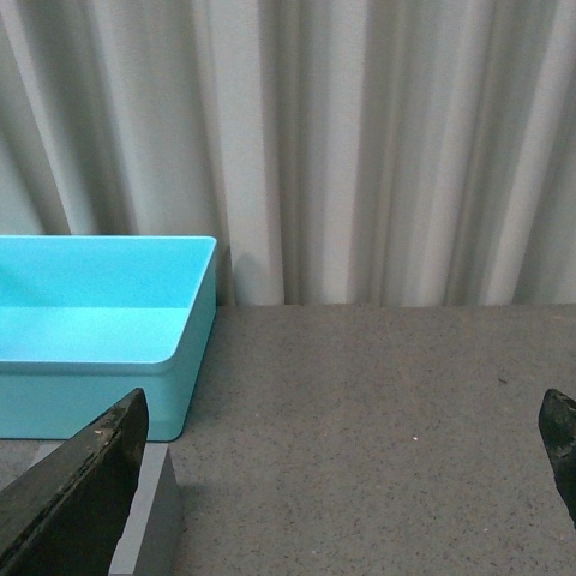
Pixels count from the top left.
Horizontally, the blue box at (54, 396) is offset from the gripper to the left.
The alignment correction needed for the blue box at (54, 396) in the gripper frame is 8 inches left and 8 inches down.
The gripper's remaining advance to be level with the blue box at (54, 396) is 9 inches.
